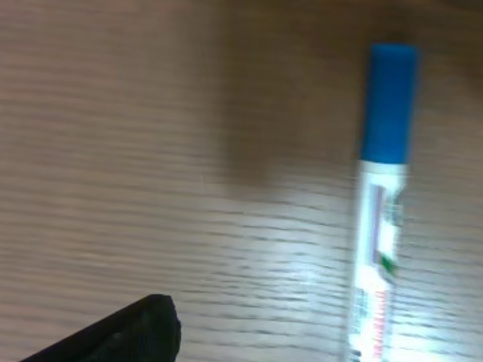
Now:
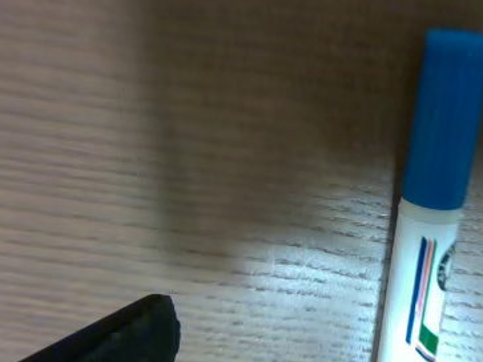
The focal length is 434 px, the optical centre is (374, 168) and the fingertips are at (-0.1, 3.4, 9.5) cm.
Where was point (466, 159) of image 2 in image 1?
[404, 128]
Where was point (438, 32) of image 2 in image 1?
[380, 46]
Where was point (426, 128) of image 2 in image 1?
[375, 108]
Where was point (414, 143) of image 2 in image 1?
[369, 119]
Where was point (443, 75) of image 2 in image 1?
[384, 73]
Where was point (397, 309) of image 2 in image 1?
[362, 241]
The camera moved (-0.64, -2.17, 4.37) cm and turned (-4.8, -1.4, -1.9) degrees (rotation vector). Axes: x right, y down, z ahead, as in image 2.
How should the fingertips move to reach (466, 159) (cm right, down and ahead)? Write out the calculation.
In image 1: (404, 128)
Lens distortion: small
With the camera's turn undone = (404, 128) rotated by (4.8, 1.4, 1.9) degrees = (417, 92)
Shift in y = 92 - 159 = -67 px
Pixels from centre = 92 - 168 = -76 px
Depth = (focal length * move down - pixels from centre * move ahead) / shift = (434 * (-2.17) - (-76) * 4.37) / (-67) = (-941.78 - (-332.12)) / (-67) = -609.66 / (-67) = 9.1 cm
Right of the camera = (x - centre x) * depth / focal length = (466 - 374) * 9.1 / 434 = 1.9 cm
Down from the camera = (y - centre y) * depth / focal length = (159 - 168) * 9.1 / 434 = -0.2 cm
Offset = (right, down, depth) - fingertips = (1.9, -0.2, 9.1) - (-0.1, 3.4, 9.5) = (2.0, -3.6, -0.4) cm
Between the fingers? no
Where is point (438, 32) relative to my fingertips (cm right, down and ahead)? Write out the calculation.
In image 1: (380, 46)
Lens distortion: small
With the camera's turn undone = (380, 46) rotated by (4.8, 1.4, 1.9) degrees = (396, 6)
Shift in x = 396 - 438 = -42 px
Pixels from centre = 396 - 374 = 22 px
Depth = (focal length * move right - pixels from centre * move ahead) / shift = (434 * (-0.64) - 22 * 4.37) / (-42) = (-277.76 - 96.14) / (-42) = -373.9 / (-42) = 8.9 cm
Right of the camera = (x - centre x) * depth / focal length = (438 - 374) * 8.9 / 434 = 1.3 cm
Down from the camera = (y - centre y) * depth / focal length = (32 - 168) * 8.9 / 434 = -2.8 cm
Offset = (right, down, depth) - fingertips = (1.3, -2.8, 8.9) - (-0.1, 3.4, 9.5) = (1.4, -6.2, -0.6) cm
Between the fingers? no
